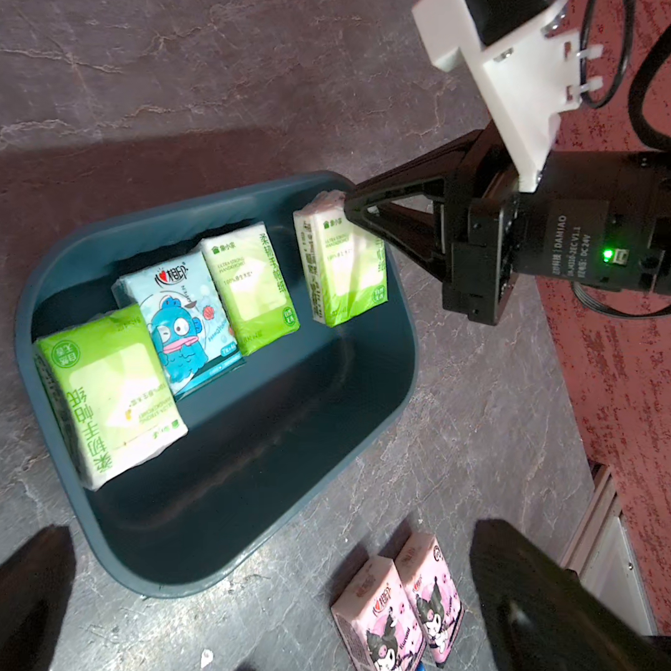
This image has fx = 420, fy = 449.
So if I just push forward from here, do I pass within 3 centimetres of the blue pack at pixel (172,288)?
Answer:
No.
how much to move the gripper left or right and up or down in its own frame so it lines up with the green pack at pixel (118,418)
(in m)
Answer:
left: 0.077; down: 0.053
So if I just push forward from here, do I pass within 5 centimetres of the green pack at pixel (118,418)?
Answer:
No.
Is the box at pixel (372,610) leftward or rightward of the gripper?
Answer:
right
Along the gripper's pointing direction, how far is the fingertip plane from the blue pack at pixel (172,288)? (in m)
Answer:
0.155
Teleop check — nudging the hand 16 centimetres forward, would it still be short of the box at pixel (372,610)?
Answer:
No.
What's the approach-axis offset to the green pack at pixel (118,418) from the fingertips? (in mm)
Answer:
100
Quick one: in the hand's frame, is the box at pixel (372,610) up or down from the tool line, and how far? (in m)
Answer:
down: 0.224
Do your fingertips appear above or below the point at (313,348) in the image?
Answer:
Below.
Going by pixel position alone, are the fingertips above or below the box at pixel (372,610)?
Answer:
Above.
